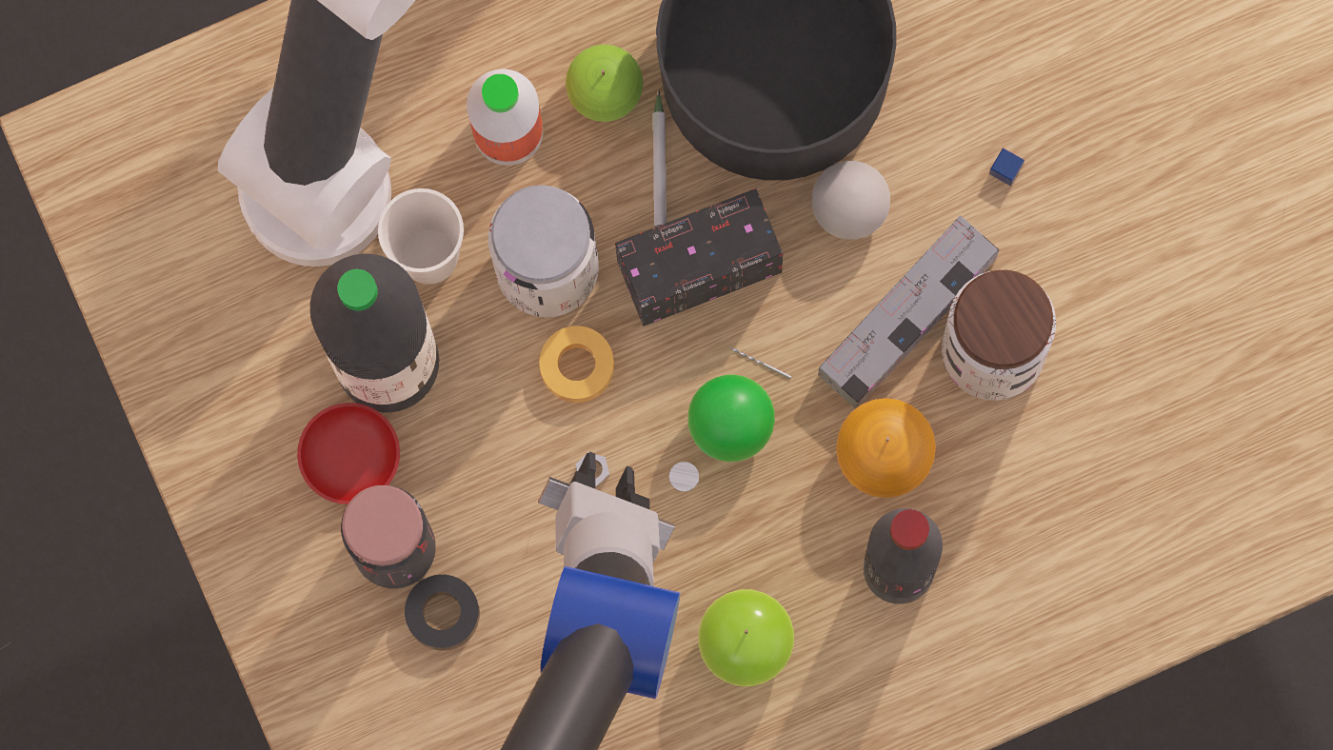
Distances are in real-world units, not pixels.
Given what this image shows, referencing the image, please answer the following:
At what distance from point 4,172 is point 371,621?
1.13 m

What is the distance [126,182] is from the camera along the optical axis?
3.75 m

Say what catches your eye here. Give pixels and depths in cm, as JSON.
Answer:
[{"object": "cube", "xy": [1006, 167], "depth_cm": 372.4}, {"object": "pen", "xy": [659, 163], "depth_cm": 374.0}]

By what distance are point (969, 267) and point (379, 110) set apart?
1.716 ft

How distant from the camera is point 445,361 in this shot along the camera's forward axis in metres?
3.72

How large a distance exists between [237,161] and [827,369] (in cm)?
52.1

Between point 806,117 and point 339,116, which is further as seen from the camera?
point 806,117

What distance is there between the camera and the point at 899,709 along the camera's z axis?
3.66 meters

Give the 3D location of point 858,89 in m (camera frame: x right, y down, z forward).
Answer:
(0.164, -0.243, 3.756)

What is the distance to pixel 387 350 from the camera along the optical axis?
11.425ft

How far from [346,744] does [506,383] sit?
1.093 ft

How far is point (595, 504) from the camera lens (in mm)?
3416

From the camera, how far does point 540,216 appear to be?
3.60m

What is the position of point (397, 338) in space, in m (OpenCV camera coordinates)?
(-0.213, -0.029, 3.479)

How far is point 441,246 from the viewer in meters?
3.74

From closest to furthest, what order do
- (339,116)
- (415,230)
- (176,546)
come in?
(339,116) → (415,230) → (176,546)

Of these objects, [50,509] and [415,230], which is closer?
[415,230]

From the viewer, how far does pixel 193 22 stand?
15.276 feet
